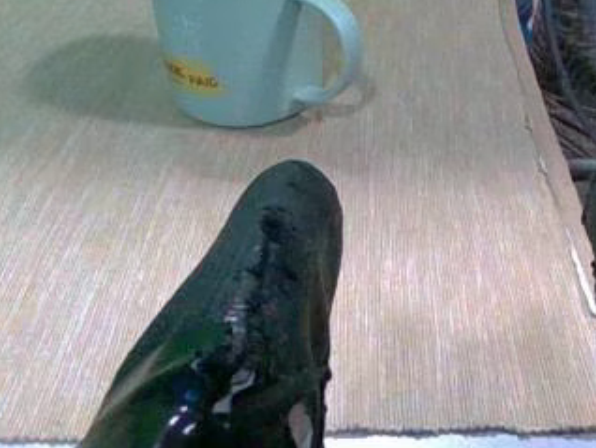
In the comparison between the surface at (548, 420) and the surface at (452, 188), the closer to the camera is the surface at (548, 420).
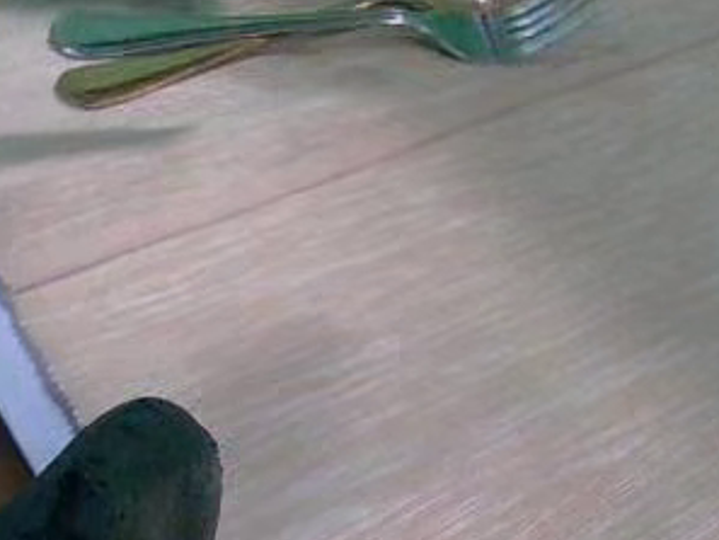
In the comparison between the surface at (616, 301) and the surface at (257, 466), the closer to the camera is the surface at (257, 466).
